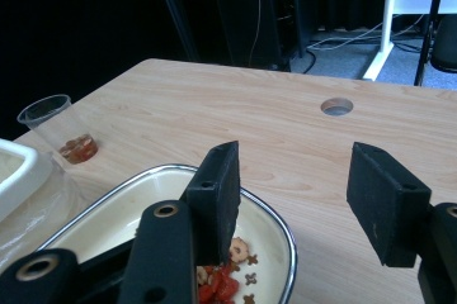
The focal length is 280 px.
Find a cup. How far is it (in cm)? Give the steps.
Position in the image: (48, 117)
Opposite edges: (49, 144), (74, 112)
Span in the image = sqrt((74 - 49)^2 + (144 - 112)^2) = 41 px
Physical span: about 6.0 cm
Depth = focal length * physical span / span in the image = 280 * 6.0 / 41 = 41.0 cm
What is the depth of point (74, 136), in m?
0.42
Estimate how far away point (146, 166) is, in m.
0.40
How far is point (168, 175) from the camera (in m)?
0.19
